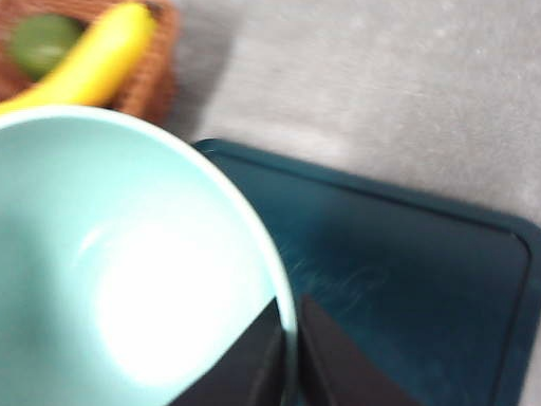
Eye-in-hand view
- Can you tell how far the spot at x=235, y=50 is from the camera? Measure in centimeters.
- 40.8 centimeters
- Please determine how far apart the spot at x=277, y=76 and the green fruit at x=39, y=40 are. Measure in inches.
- 7.5 inches
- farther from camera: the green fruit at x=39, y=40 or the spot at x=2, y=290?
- the green fruit at x=39, y=40
